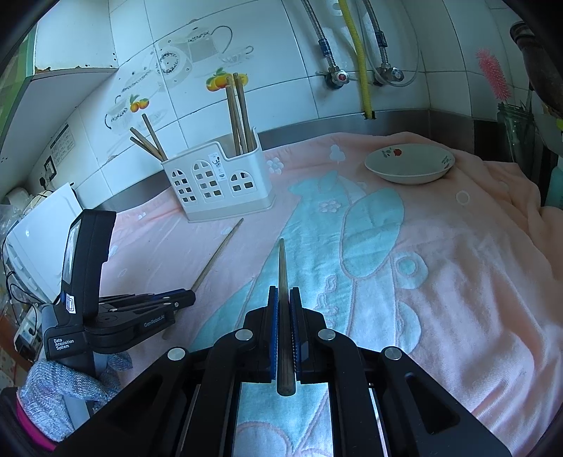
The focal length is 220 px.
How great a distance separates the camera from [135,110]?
1.327 ft

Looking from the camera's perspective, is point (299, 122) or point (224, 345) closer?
point (224, 345)

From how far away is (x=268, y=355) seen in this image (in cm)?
7.0

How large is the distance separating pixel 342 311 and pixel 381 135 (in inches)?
17.60

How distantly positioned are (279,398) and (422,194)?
330 mm

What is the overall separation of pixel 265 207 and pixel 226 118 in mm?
261

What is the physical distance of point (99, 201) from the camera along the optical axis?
1.806ft

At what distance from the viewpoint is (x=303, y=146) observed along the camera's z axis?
45.7cm

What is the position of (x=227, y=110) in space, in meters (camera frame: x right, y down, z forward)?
(-0.126, -0.304, 0.436)

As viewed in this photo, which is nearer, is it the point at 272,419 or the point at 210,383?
the point at 210,383

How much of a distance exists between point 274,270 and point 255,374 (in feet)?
0.607

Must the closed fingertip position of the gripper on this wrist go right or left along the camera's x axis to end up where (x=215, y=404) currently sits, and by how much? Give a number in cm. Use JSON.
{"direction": "left", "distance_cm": 1.9}

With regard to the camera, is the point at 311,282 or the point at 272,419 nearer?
the point at 272,419

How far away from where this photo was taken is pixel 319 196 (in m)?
0.371

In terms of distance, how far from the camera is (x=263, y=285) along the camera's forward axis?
23.4 cm

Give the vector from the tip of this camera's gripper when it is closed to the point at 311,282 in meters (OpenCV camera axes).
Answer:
(0.031, 0.008, 0.089)

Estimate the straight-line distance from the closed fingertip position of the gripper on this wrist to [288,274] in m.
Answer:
0.108

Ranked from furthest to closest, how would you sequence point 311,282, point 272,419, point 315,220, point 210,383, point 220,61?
point 220,61, point 315,220, point 311,282, point 272,419, point 210,383

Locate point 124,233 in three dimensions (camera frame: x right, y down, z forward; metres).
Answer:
(-0.451, -0.015, 0.508)

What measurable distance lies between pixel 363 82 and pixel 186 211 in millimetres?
495

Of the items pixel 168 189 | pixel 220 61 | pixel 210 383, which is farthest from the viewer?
pixel 168 189

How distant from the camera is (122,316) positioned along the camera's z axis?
0.386 feet

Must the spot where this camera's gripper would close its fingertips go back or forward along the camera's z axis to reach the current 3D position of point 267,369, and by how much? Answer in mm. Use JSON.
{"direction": "back", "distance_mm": 65}

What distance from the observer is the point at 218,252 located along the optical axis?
0.310m

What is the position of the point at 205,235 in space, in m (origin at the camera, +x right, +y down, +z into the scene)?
(-0.132, -0.006, 0.363)

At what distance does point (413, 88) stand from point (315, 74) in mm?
262

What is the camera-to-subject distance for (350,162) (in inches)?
17.60
